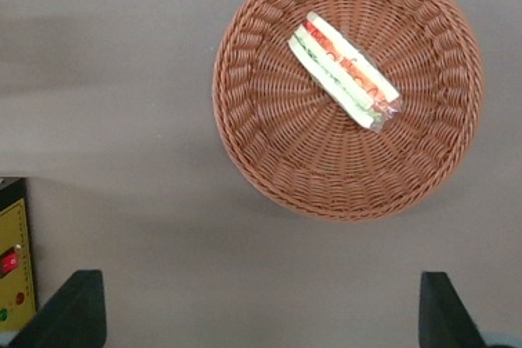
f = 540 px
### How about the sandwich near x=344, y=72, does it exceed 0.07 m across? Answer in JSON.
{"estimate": false}

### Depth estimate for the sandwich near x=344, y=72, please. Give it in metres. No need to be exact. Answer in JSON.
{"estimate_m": 0.54}

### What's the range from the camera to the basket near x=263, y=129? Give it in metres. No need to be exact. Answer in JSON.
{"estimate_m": 0.63}

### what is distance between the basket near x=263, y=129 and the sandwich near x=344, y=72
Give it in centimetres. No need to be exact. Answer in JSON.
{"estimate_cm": 14}

